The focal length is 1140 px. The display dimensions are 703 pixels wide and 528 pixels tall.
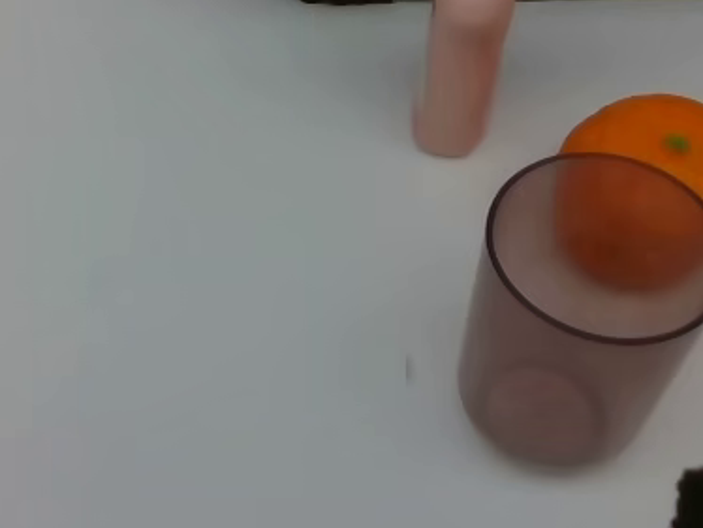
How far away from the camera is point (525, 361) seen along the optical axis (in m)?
0.351

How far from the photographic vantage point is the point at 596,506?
1.341 feet

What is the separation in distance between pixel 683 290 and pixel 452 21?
5.55 inches

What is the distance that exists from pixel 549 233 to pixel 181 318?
5.73 inches

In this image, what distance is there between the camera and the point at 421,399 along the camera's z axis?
1.399ft

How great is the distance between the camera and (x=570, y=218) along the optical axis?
378 millimetres

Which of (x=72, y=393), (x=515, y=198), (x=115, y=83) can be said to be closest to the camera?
(x=515, y=198)

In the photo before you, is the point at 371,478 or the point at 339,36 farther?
the point at 339,36

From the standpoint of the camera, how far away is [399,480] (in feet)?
1.338

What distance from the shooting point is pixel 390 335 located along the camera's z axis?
1.447ft

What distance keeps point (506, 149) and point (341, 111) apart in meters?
0.073

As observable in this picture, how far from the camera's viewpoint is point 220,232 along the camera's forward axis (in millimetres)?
462

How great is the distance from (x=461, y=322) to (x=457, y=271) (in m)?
0.024

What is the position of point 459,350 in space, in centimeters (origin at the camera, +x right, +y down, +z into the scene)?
(4.1, 3.3, 43.9)

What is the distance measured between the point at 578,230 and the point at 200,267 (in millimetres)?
151

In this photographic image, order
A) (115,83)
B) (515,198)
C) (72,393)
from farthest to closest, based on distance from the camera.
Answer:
(115,83), (72,393), (515,198)

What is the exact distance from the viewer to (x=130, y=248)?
45.4 cm

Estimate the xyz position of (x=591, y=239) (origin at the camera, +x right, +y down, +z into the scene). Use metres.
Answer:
(0.078, -0.008, 0.383)

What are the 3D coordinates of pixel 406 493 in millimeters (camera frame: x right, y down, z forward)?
(19, 80, 405)

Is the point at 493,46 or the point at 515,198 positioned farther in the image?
the point at 493,46

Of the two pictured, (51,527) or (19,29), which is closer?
(51,527)

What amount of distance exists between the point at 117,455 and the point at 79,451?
1.3 cm

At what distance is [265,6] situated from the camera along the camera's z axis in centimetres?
53.5
